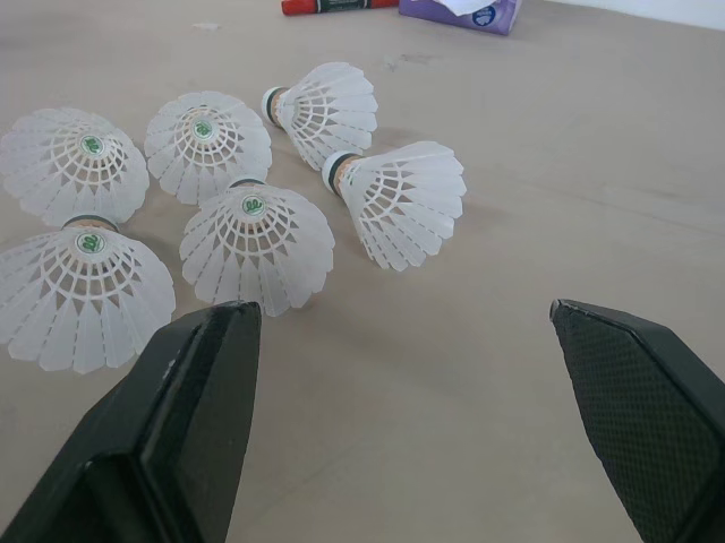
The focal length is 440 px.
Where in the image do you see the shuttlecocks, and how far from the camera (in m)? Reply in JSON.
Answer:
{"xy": [255, 243], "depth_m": 0.196}

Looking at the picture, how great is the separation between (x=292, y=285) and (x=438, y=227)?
7.4 cm

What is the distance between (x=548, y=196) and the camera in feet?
0.791

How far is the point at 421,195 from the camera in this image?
0.212 metres

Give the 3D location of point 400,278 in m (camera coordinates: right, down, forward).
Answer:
(0.015, 0.002, 0.198)

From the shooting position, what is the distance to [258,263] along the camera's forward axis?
0.633 ft

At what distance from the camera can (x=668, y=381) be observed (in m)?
0.065

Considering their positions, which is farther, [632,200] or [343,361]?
[632,200]

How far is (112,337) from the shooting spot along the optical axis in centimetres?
17.2

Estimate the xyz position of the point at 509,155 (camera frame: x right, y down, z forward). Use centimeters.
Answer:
(8.6, -7.2, 26.7)

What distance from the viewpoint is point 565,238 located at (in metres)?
0.218

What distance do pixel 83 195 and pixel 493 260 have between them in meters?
0.203

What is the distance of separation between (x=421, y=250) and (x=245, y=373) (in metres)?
0.135

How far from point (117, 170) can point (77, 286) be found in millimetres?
78

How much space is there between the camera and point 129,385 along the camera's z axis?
2.45 inches

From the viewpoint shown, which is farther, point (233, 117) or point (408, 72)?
point (408, 72)

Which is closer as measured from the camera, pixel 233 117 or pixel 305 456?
pixel 305 456

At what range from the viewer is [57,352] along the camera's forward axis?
0.546ft
